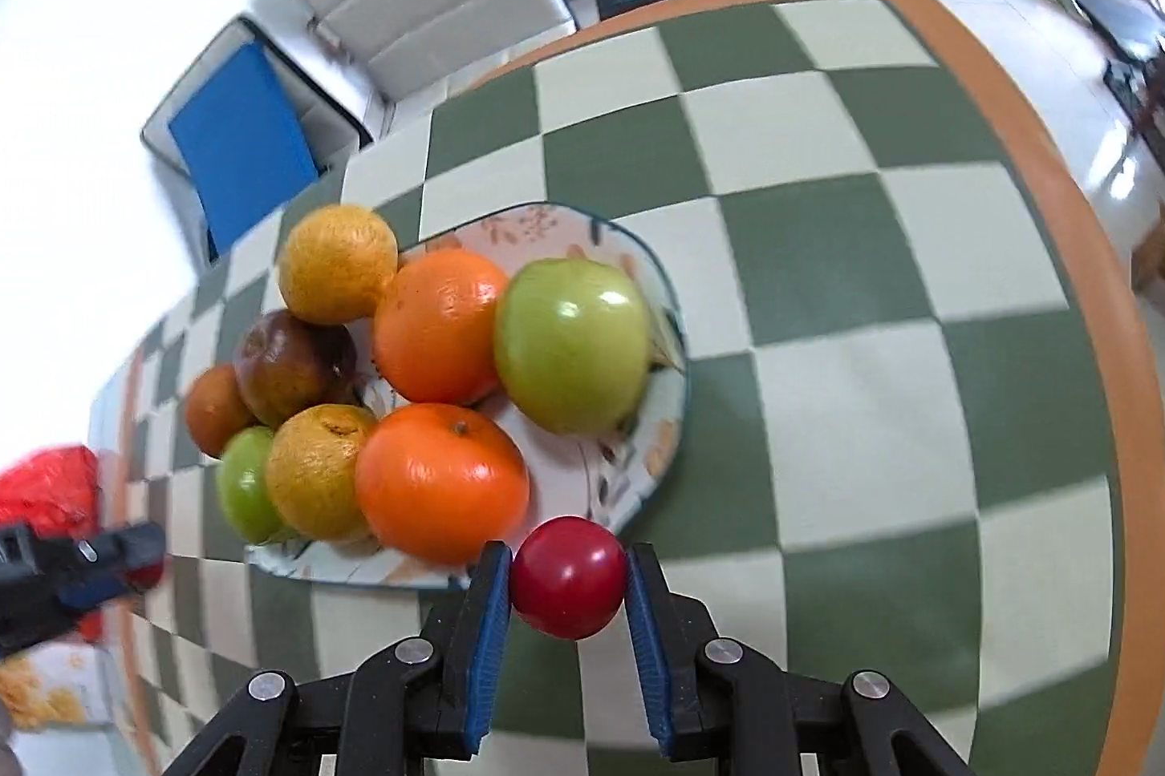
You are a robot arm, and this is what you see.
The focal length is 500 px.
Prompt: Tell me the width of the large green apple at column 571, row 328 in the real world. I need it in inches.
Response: Roughly 1.9in.

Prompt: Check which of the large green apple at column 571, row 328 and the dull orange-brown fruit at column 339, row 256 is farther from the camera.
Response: It would be the dull orange-brown fruit.

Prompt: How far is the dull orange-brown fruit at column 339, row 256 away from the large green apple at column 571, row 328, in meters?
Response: My estimate is 0.112m.

